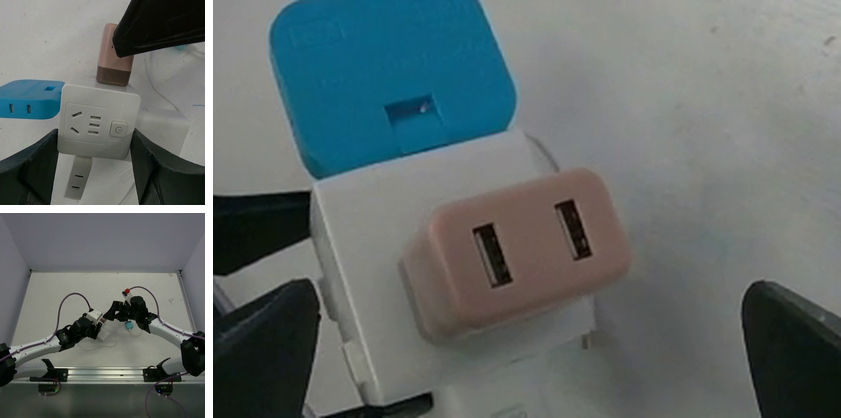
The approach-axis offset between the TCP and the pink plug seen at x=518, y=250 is 0.010 m.
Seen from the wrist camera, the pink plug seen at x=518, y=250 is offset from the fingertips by 0.002 m to the left.
